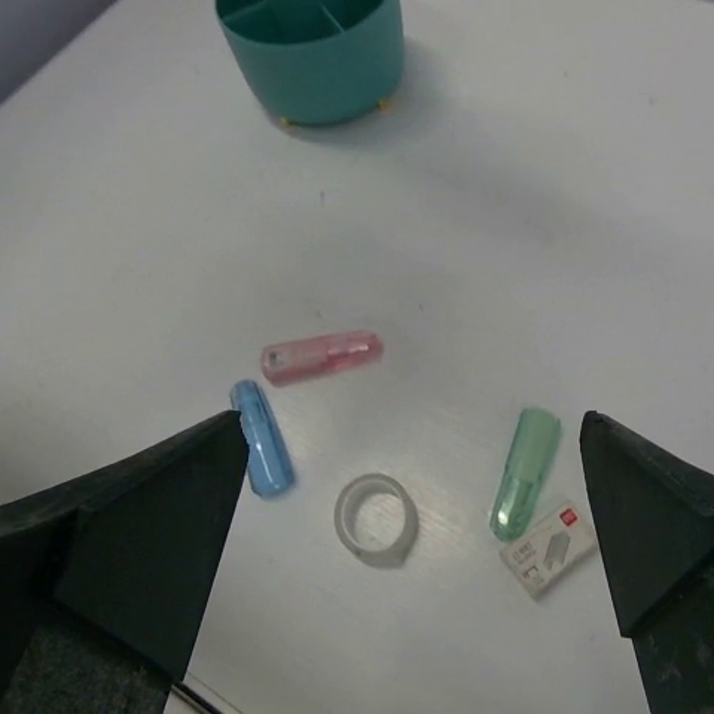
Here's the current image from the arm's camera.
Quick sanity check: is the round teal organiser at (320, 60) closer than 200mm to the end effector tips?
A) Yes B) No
B) No
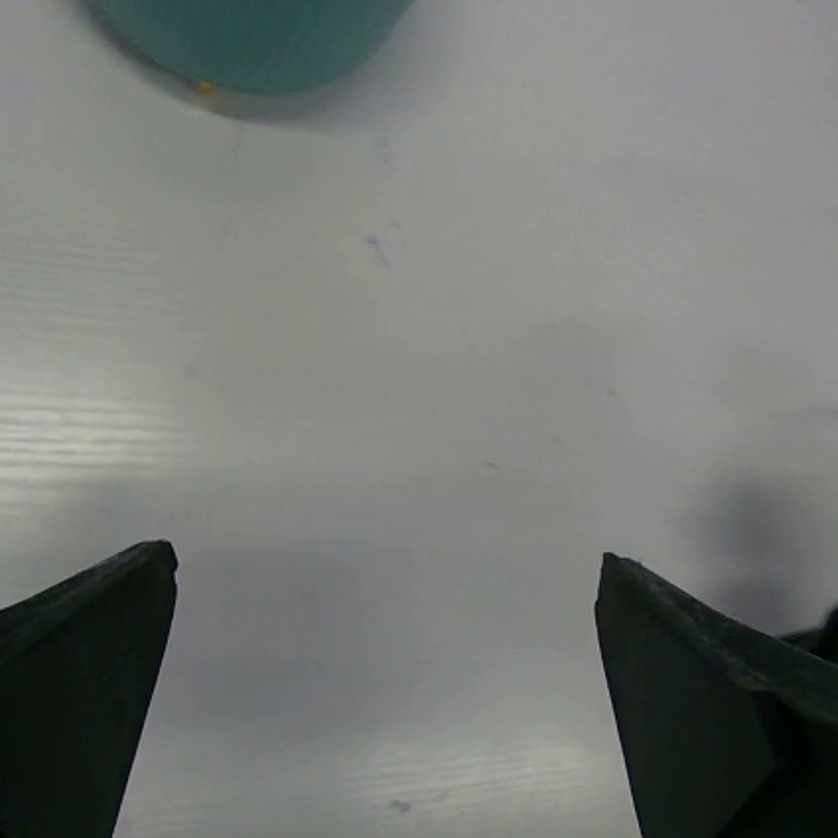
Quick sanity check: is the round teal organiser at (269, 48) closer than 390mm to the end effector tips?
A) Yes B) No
A) Yes
